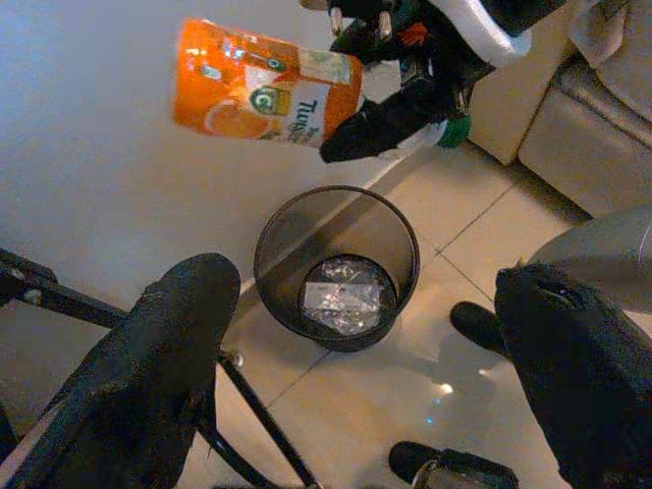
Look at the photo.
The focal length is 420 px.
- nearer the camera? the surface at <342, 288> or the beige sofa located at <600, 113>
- The beige sofa located at <600, 113> is closer.
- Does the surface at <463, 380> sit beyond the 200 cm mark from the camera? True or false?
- False.
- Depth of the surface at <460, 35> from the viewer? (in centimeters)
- Depth: 19.0 cm.
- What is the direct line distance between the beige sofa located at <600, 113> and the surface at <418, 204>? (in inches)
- About 14.1 in.
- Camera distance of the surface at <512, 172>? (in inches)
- 35.1 in, roughly.
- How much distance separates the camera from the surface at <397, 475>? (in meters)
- That's 0.720 m.
